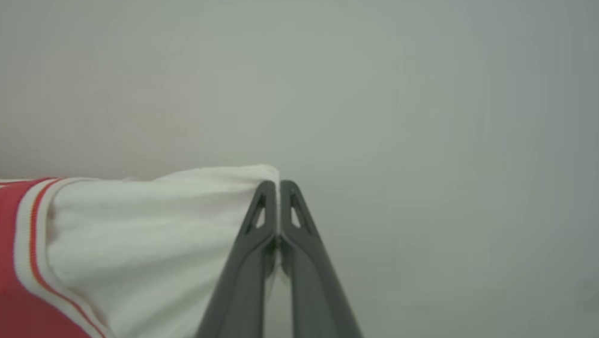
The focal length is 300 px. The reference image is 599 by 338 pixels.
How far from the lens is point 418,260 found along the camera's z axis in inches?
11.25

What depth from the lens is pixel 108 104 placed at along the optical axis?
0.21 m

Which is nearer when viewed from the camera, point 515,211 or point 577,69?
point 577,69

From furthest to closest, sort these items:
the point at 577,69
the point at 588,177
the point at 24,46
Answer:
the point at 588,177, the point at 577,69, the point at 24,46

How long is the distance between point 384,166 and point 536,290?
0.23 metres

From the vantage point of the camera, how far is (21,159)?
0.22 metres

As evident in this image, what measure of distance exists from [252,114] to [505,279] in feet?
0.97

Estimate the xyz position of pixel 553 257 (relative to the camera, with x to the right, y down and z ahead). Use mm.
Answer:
(245, 86, 291)

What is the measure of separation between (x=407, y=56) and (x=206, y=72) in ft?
0.46

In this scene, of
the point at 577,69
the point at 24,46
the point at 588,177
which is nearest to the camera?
the point at 24,46

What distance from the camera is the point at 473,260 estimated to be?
28.8 centimetres

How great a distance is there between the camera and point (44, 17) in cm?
18.3

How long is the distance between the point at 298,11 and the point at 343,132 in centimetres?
9.1

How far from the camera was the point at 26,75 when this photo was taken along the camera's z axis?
19.8 centimetres

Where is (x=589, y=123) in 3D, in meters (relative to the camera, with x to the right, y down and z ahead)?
(0.227, -0.035, 0.237)

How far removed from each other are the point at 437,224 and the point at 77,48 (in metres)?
0.32

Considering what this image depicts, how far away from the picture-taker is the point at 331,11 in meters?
0.20

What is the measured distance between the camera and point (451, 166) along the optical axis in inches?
9.71

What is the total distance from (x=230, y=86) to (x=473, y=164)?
0.664ft

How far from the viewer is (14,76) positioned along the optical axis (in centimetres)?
19.8

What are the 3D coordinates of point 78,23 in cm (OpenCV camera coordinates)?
(-15.3, -10.1, 18.7)

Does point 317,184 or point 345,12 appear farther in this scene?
point 317,184

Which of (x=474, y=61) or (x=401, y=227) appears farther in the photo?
(x=401, y=227)
